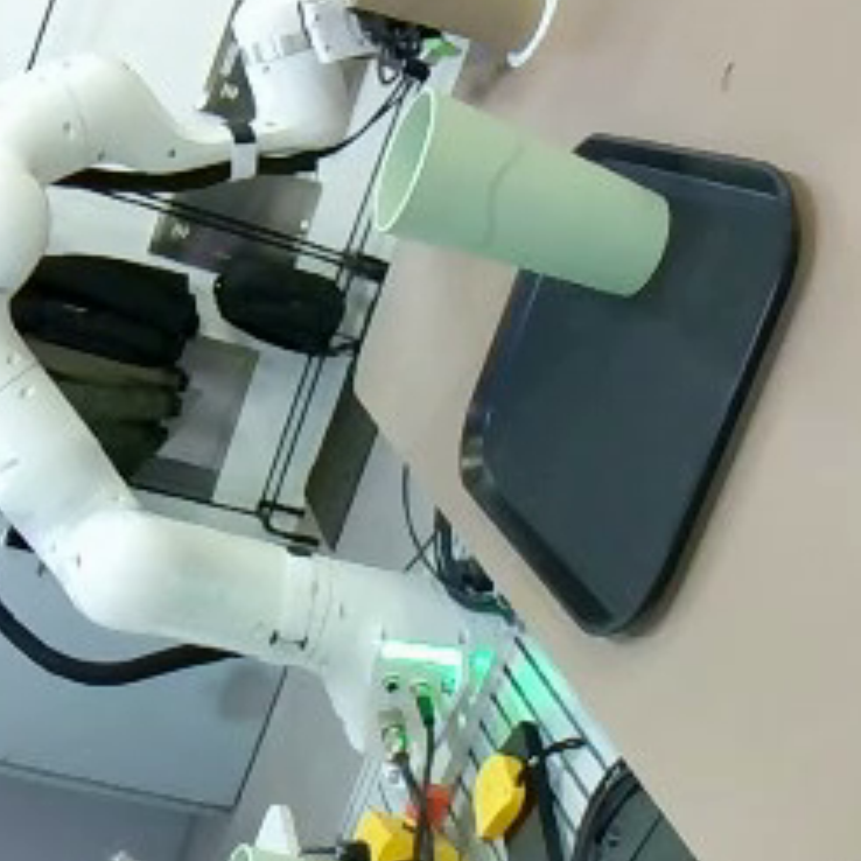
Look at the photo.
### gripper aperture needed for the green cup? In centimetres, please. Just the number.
7.0

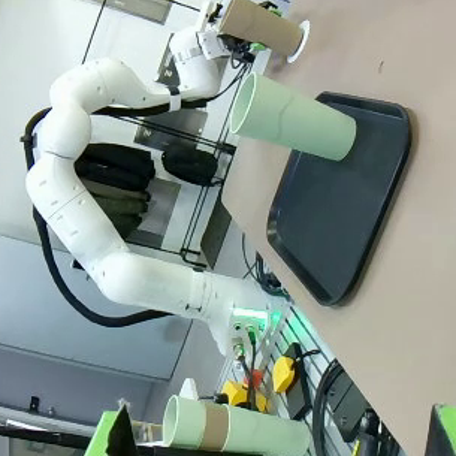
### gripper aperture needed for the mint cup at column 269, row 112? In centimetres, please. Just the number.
7.2

